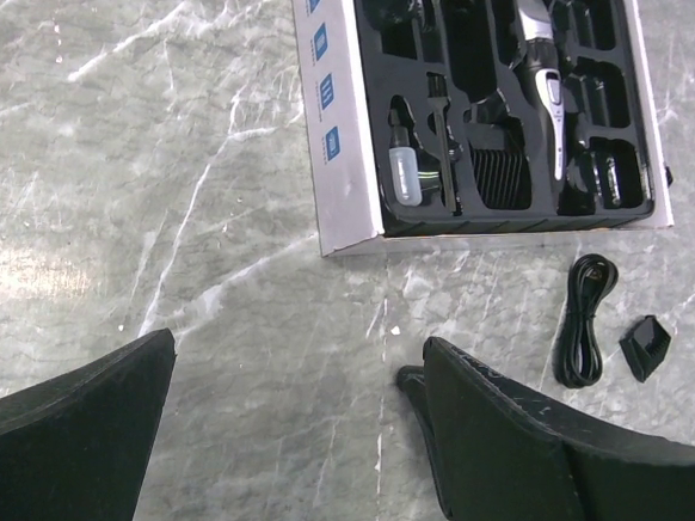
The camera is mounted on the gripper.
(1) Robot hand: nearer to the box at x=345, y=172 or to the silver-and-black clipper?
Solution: The box.
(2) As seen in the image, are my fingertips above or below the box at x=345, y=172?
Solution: Below.
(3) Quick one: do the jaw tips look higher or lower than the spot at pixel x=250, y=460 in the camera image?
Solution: Higher.
